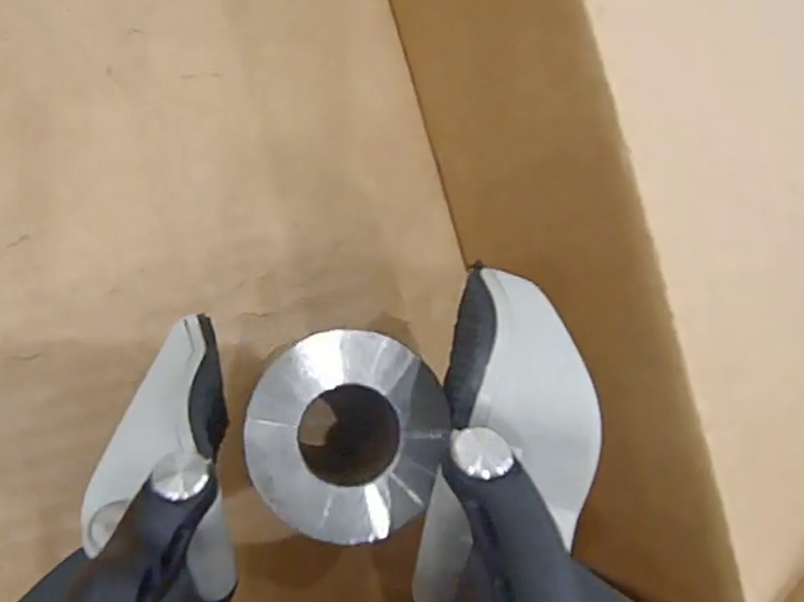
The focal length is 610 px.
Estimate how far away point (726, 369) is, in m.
0.108
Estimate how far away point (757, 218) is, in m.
0.120
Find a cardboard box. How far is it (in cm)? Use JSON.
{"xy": [4, 23], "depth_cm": 15.1}
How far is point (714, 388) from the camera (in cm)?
10.6
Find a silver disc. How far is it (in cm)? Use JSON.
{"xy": [378, 449], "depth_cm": 11.0}
